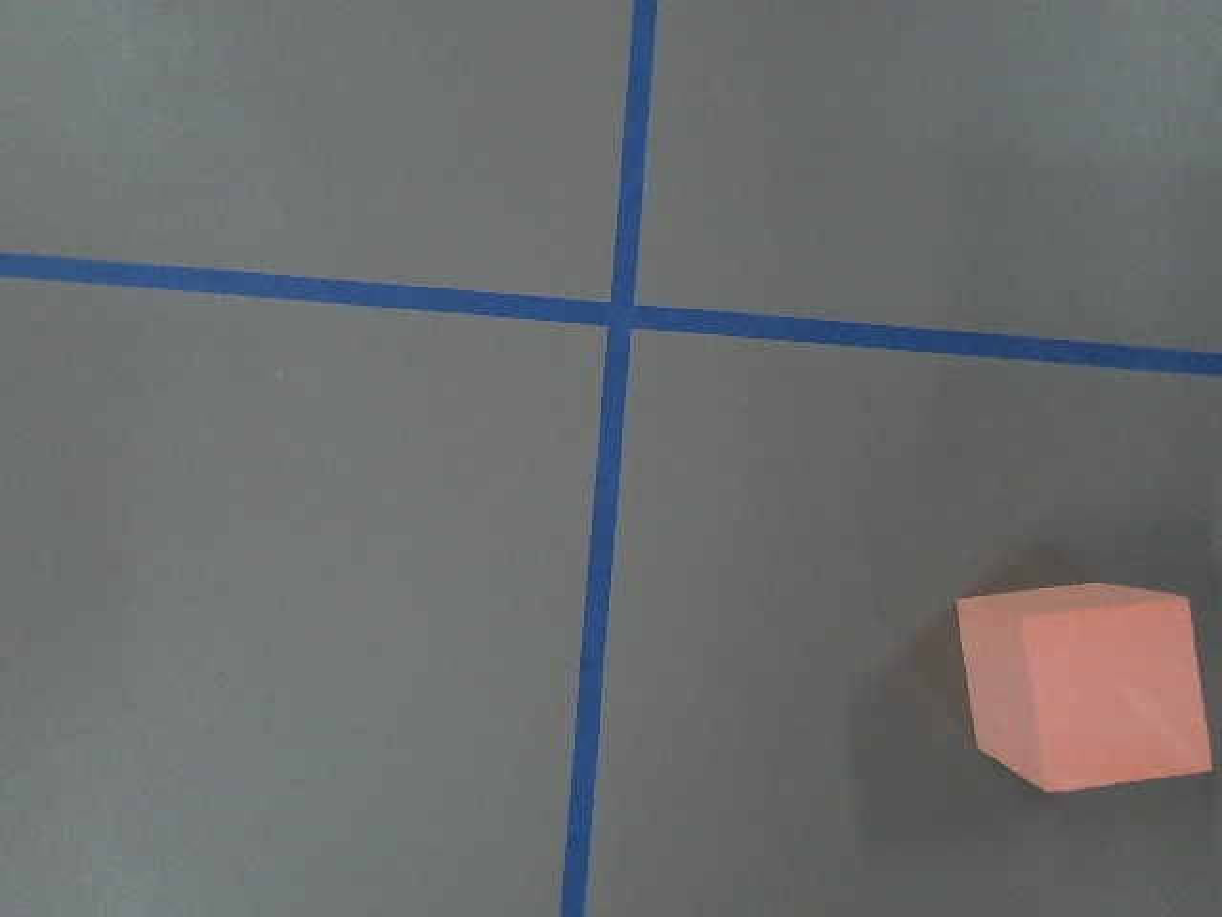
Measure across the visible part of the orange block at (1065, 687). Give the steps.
Real span ≈ 8.4 cm
Edge pixels: (968, 701), (1198, 670)
Span in the image = sqrt((1198 - 968)^2 + (701 - 670)^2) = 232 px
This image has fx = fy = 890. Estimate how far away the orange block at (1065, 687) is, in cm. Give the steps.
Distance = focal length * real span / span in the image = 890 * 8.4 / 232 = 32.2 cm
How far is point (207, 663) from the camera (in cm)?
36.5
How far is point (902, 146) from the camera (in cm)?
37.4
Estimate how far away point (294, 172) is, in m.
0.370
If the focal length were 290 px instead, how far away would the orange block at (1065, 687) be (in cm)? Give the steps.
Distance = focal length * real span / span in the image = 290 * 8.4 / 232 = 10.5 cm
